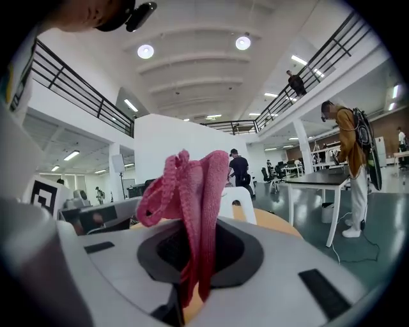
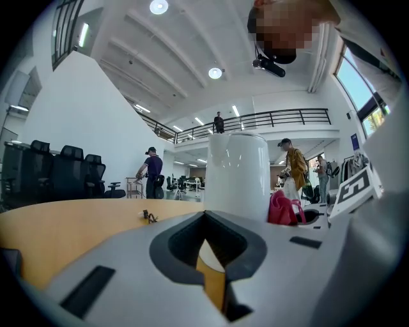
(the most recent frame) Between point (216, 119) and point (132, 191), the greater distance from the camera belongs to point (216, 119).
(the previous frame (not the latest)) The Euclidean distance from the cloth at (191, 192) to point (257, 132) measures 5.38 metres.
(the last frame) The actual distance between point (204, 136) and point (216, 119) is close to 1.07 metres.
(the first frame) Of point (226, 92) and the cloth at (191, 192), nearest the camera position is the cloth at (191, 192).
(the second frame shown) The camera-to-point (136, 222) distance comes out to 0.27 metres.
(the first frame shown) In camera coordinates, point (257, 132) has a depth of 4.40 metres.
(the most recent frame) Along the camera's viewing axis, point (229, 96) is 3.87 metres out.
